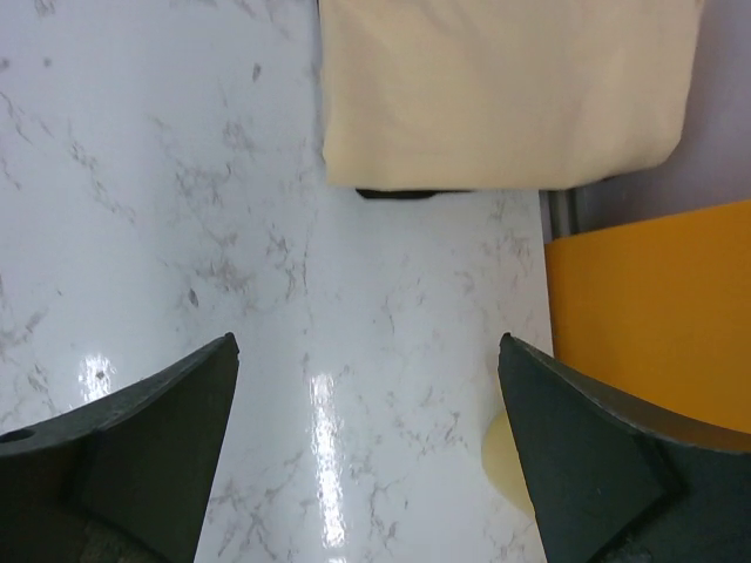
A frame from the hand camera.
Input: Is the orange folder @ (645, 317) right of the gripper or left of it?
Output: Pretty sure it's right.
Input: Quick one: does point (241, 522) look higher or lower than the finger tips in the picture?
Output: In the picture, point (241, 522) appears lower than the finger tips.
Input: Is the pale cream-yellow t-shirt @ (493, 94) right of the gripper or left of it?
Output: Pretty sure it's right.
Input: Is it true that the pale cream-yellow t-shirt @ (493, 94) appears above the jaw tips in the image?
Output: Yes.
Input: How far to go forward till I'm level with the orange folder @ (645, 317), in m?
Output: About 0.091 m, forward only.
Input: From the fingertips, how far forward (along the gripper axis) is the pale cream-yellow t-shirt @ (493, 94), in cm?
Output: Approximately 20.9 cm.
